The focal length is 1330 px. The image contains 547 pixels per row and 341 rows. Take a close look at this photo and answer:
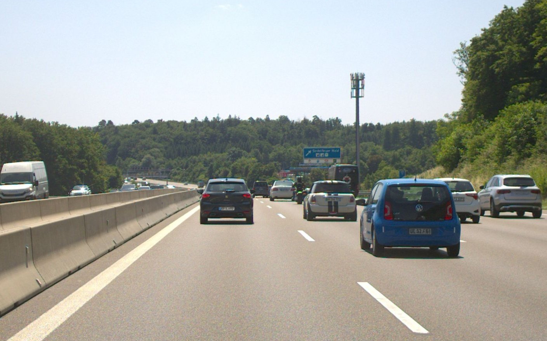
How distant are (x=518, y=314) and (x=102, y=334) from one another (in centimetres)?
479

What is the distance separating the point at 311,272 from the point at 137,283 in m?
3.20

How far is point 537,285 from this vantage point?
18.7m

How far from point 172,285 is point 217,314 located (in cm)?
387

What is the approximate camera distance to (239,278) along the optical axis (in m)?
19.5

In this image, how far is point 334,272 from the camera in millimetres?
20749

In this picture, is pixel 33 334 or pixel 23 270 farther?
pixel 23 270

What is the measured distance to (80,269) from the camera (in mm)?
19678

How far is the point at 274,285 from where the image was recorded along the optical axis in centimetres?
1834

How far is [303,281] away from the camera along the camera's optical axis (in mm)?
19137

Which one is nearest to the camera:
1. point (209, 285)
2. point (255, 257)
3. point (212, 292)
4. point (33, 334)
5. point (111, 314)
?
point (33, 334)

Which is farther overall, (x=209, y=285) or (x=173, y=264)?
(x=173, y=264)

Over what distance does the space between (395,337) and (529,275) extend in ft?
27.5

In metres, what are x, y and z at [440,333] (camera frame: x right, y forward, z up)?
(1.62, 12.91, -1.57)

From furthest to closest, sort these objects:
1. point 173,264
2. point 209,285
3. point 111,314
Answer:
point 173,264
point 209,285
point 111,314

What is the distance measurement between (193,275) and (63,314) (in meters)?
5.75

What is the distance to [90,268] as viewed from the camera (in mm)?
20798

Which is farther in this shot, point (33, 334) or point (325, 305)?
point (325, 305)

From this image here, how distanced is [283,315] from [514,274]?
22.8ft

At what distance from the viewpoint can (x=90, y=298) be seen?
1619 cm

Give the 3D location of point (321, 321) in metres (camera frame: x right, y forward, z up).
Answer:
(0.51, 14.00, -1.58)

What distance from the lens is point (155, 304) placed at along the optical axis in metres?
15.6

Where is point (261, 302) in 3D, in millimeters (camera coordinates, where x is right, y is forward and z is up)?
(-149, 15973, -1576)
